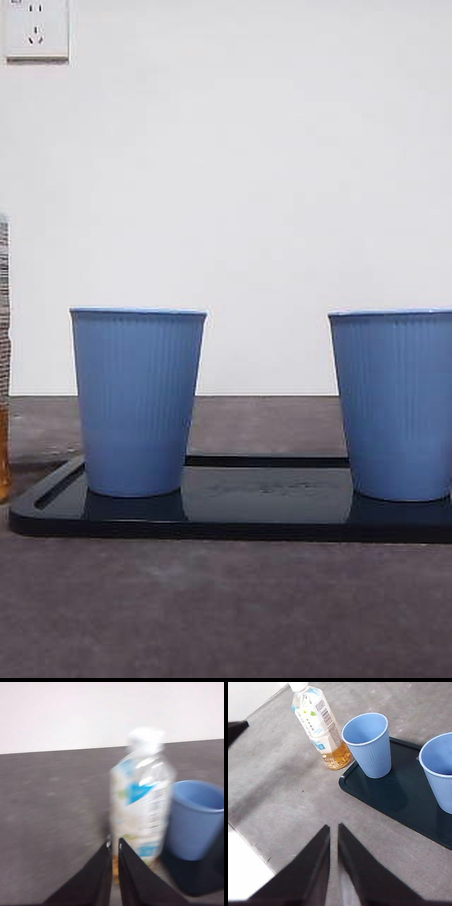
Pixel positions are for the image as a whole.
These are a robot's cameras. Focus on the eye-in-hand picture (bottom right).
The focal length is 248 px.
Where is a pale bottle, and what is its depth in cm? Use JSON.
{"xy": [317, 724], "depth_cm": 47.9}
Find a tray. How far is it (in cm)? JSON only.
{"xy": [400, 801], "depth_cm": 43.5}
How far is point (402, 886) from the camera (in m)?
0.072
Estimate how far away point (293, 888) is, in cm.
7.1
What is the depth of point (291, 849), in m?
0.457
